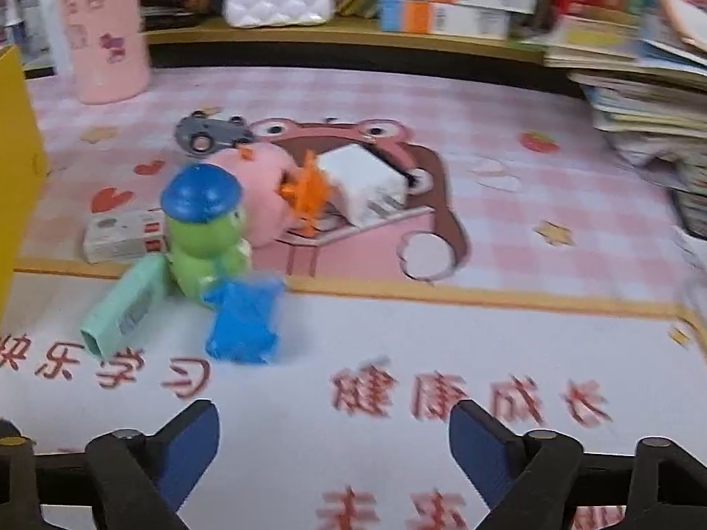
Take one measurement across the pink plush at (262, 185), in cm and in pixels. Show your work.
True size ≈ 5.8 cm
Opposite edges: (241, 144), (286, 230)
Apparent size = √((286 − 241)² + (230 − 144)²) = 97 px
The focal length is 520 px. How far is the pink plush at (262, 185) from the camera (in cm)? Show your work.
Depth = focal length × true size / apparent size = 520 × 5.8 / 97 = 31.1 cm
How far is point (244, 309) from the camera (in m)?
0.247
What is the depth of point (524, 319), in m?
0.272
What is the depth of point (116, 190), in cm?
36.9
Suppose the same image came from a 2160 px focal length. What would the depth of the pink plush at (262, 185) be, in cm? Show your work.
Depth = focal length × true size / apparent size = 2160 × 5.8 / 97 = 129.2 cm
